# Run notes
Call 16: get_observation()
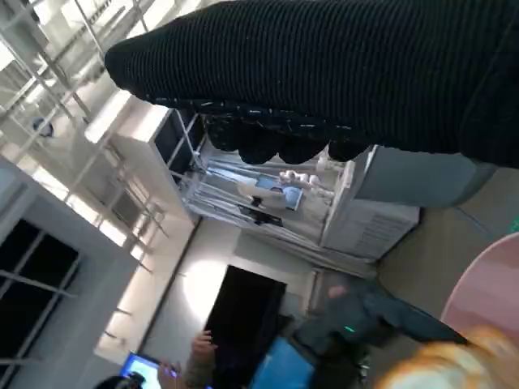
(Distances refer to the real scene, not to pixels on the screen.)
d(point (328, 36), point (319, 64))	0.7 centimeters
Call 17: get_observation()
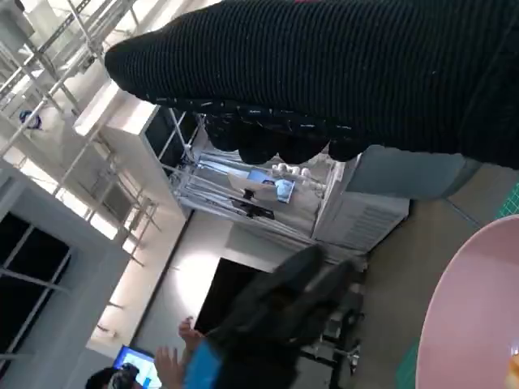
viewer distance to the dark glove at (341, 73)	8.5 centimeters
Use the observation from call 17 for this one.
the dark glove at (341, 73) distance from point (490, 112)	3.6 centimeters
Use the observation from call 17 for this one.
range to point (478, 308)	29.5 centimeters
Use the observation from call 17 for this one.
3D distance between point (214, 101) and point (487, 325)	32.6 centimeters
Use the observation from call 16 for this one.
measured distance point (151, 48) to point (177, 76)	1.2 centimeters
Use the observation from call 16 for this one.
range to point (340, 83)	8.5 centimeters
